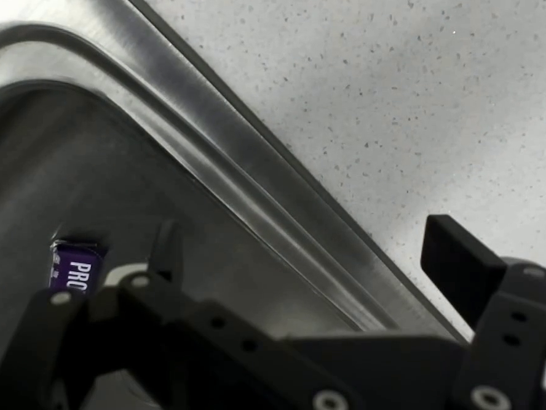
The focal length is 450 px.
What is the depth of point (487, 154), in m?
0.30
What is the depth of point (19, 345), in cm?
9.1
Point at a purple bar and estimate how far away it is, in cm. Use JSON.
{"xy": [75, 269], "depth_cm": 39.1}
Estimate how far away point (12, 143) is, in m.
0.35
